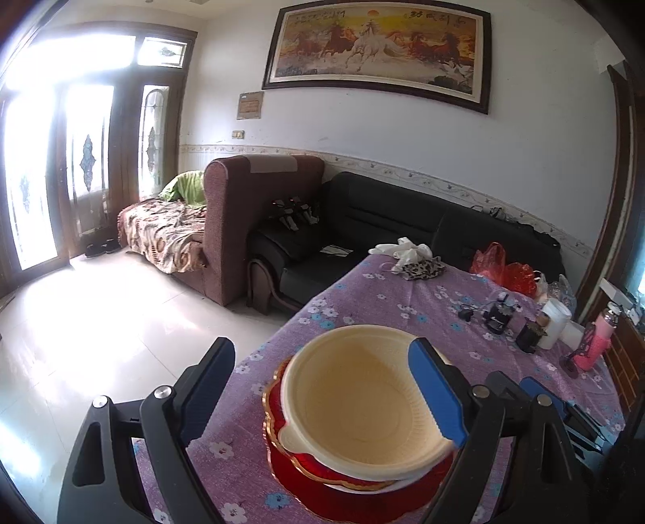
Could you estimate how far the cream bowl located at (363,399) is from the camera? roughly 7.9 inches
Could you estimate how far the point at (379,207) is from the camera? roughly 62.2 inches
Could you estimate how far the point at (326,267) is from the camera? roughly 53.8 inches
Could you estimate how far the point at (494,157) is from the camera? roughly 50.6 inches
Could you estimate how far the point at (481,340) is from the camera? roughly 16.9 inches
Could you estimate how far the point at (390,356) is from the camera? roughly 8.7 inches
